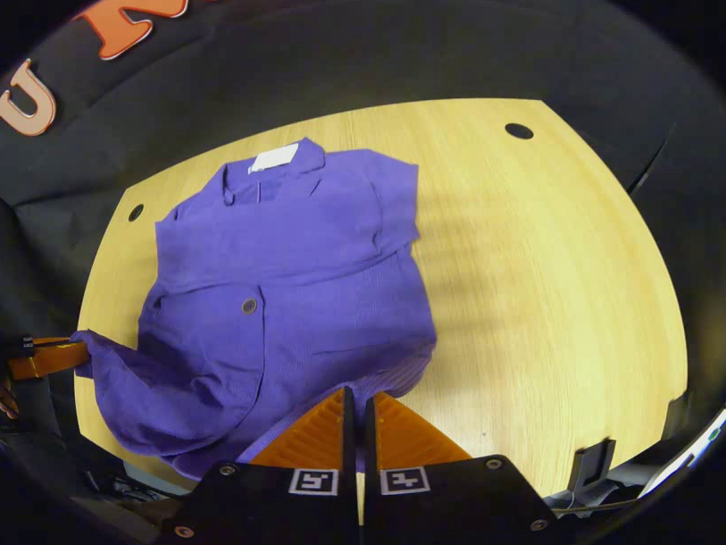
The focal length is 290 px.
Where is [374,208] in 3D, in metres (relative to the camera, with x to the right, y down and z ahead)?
(0.015, -0.093, 0.361)

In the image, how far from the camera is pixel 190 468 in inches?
7.52

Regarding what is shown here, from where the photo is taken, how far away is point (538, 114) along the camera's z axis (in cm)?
42.4

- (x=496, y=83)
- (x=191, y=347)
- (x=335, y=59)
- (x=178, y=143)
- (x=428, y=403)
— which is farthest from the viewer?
(x=178, y=143)

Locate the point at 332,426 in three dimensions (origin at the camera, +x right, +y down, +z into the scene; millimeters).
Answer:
(-12, 72, 103)

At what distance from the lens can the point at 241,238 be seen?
376 mm

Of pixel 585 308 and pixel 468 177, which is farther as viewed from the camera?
pixel 468 177

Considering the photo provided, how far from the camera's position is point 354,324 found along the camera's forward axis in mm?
294

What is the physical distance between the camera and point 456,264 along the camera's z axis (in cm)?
31.5

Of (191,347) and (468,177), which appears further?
(468,177)

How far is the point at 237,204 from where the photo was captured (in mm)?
435

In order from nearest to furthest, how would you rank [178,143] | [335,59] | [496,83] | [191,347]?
[191,347]
[335,59]
[496,83]
[178,143]

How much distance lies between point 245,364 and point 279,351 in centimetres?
4.6

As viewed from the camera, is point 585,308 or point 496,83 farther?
point 496,83

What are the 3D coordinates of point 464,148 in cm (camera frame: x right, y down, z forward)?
(16.6, -22.5, 40.4)

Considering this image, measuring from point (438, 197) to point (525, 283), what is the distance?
6.68 inches

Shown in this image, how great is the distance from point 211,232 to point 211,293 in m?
0.120

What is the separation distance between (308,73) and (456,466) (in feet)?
1.865

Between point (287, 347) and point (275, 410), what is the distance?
80 mm

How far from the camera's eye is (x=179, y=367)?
0.293 metres

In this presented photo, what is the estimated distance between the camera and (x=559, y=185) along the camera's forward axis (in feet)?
1.118

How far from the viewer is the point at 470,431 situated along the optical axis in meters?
0.226

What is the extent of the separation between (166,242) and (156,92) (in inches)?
13.01
